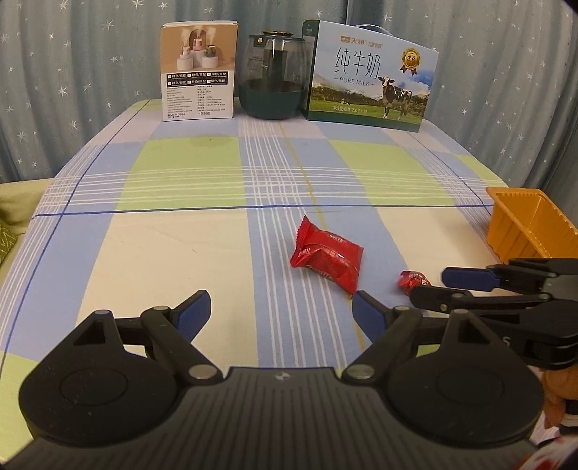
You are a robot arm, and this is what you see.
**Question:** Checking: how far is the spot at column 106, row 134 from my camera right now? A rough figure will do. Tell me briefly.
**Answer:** 39 centimetres.

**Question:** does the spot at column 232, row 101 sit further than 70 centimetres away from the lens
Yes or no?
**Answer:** no

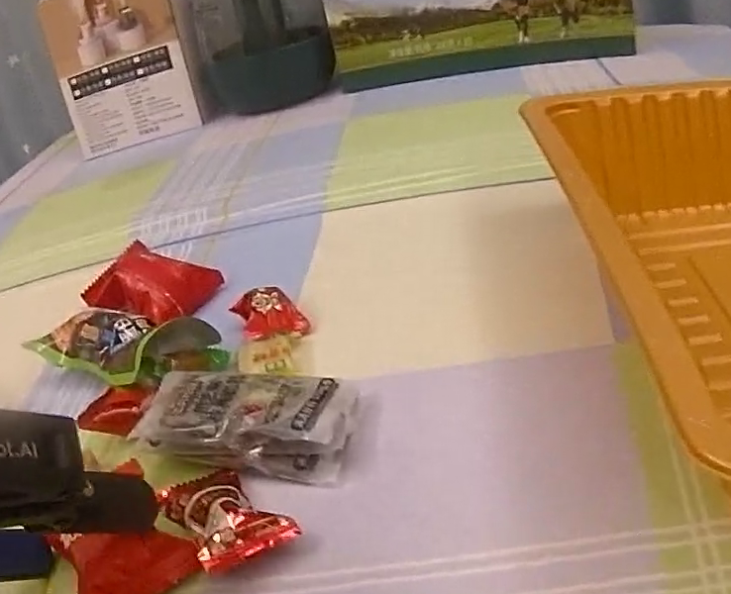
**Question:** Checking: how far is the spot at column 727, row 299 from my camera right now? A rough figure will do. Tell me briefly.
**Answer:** 29 centimetres.

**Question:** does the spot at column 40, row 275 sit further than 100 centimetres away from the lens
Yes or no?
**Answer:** no

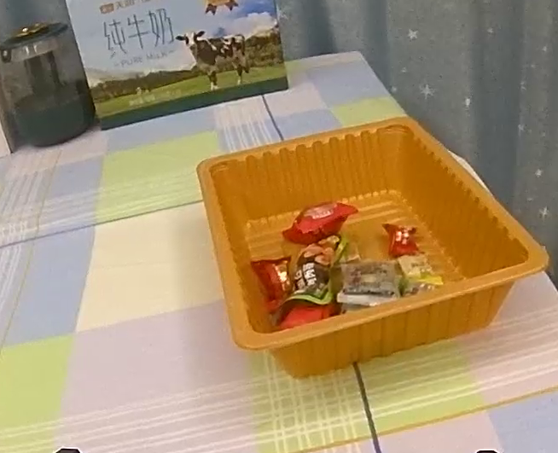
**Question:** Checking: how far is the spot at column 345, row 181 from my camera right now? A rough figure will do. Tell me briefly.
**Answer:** 62 centimetres.

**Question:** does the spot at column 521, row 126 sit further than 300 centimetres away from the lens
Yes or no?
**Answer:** no

